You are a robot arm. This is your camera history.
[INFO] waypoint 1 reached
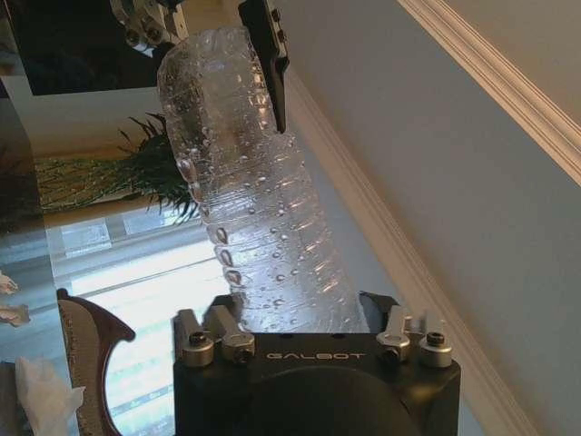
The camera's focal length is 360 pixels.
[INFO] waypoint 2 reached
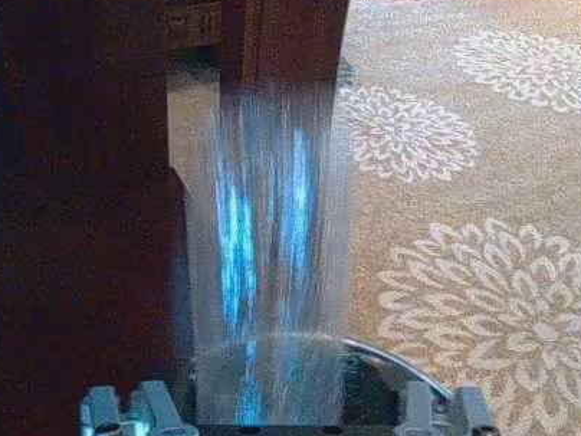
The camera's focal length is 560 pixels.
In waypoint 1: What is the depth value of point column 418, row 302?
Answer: It's roughly 1.93m from the lens.
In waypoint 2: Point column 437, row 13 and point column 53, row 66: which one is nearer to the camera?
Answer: Point column 53, row 66, I think.
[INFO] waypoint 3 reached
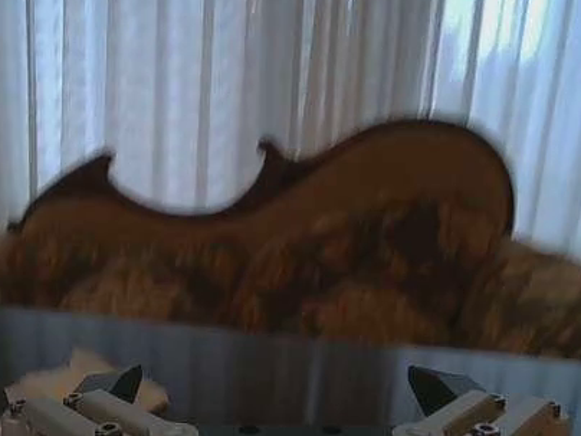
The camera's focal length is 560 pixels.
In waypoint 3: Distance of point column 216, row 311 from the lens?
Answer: About 1.64m from the camera.
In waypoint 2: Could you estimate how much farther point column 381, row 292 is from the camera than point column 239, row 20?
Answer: Around 0.44m, I think.
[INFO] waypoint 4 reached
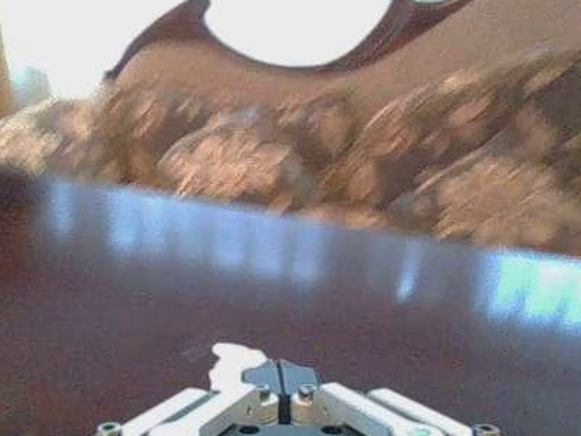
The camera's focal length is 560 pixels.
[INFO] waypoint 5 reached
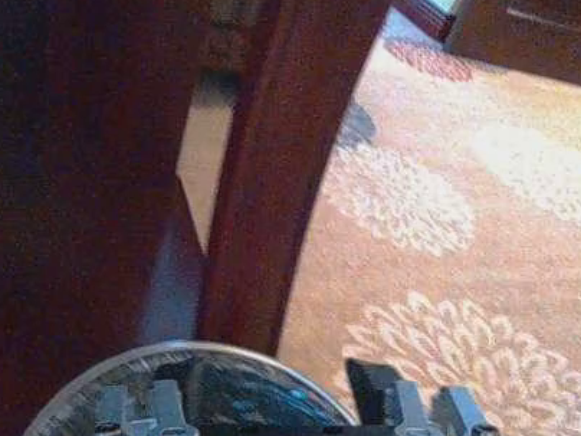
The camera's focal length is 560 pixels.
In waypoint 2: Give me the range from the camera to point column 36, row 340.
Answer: It's about 0.55m away.
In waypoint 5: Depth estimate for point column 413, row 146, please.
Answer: The depth is 1.29m.
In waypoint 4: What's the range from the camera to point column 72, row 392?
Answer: 0.31m from the camera.
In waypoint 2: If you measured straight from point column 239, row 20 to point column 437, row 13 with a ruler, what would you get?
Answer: approx 1.42m
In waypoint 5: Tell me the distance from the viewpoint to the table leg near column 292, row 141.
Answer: The depth is 0.37m.
